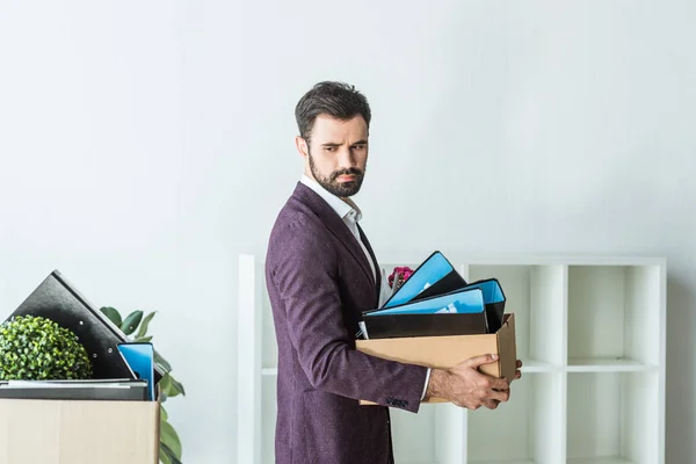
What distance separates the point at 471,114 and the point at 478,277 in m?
0.61

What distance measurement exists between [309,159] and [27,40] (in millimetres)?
1569

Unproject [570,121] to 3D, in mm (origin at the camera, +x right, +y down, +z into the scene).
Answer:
(832, -415, 3330)

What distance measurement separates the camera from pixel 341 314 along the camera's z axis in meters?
1.66

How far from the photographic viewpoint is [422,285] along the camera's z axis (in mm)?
1678

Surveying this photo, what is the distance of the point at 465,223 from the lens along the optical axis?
10.6ft

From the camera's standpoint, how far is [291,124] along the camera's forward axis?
3105 mm

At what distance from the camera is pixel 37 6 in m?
2.97

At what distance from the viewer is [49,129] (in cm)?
298

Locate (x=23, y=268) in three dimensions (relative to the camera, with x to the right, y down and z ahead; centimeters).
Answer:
(-108, 12, 295)

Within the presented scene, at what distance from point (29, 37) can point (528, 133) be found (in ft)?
5.85

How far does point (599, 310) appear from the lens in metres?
3.26

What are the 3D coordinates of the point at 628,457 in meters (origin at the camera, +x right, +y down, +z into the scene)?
(1.03, 0.83, 3.28)

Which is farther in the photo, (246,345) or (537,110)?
(537,110)

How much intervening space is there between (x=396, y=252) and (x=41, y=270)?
3.97 feet

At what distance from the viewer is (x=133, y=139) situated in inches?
119

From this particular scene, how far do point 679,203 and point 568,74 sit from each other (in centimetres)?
67

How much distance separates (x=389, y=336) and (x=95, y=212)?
1673mm

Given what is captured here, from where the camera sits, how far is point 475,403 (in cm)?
158
